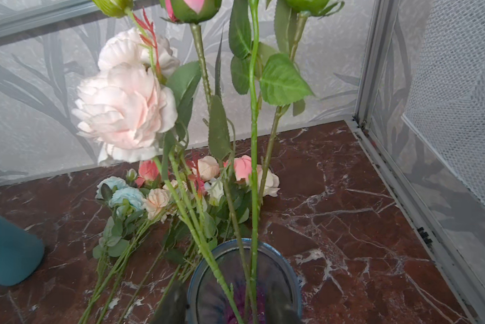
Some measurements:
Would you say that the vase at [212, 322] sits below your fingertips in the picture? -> yes
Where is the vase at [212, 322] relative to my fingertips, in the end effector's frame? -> 0.2 inches left, then 5.6 inches down, then 2.8 inches forward
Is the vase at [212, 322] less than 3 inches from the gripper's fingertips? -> no
